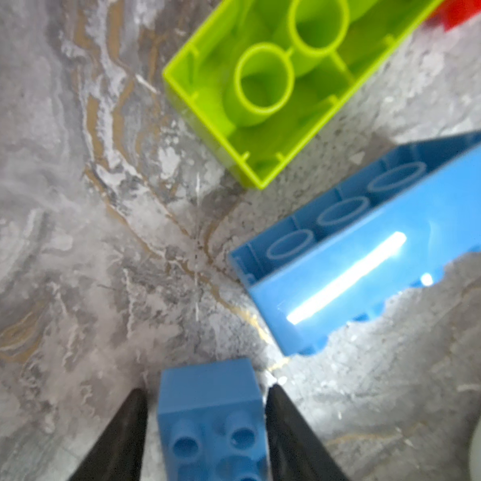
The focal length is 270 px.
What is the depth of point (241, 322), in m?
0.09
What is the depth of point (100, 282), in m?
0.09
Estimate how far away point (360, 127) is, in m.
0.08
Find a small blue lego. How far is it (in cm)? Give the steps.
Position in the image: (211, 405)
Edge pixels: (159, 426), (264, 419)
Size in the image = sqrt((264 - 159)^2 + (426 - 419)^2) = 105 px
Physical size: about 3.0 cm
Distance = focal length * physical size / size in the image = 270 * 3.0 / 105 = 7.7 cm
